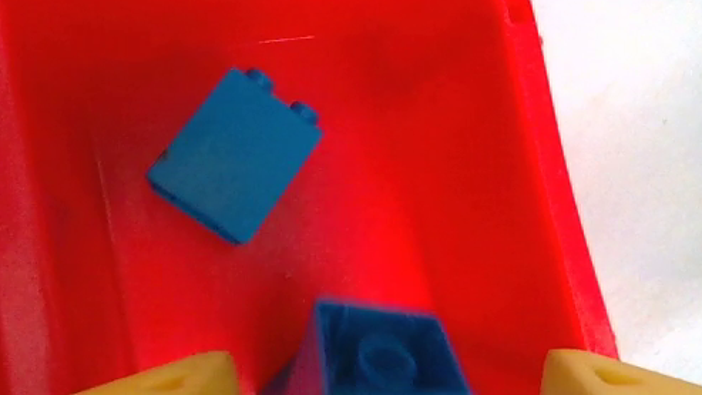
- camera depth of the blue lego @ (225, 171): 149 millimeters.
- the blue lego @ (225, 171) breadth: 31 millimeters.
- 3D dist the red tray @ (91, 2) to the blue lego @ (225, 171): 52 millimeters.
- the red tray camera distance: 132 millimeters.
